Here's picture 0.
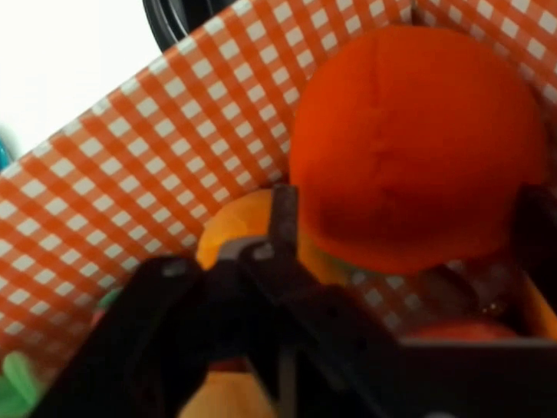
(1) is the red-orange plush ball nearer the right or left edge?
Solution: Right
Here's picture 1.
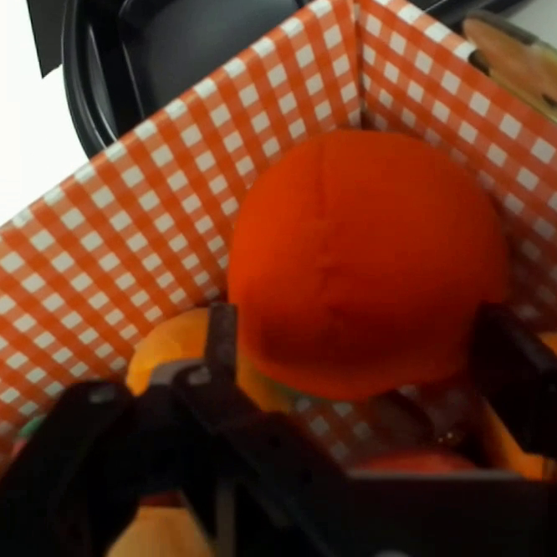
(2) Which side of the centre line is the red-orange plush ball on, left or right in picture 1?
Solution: Right
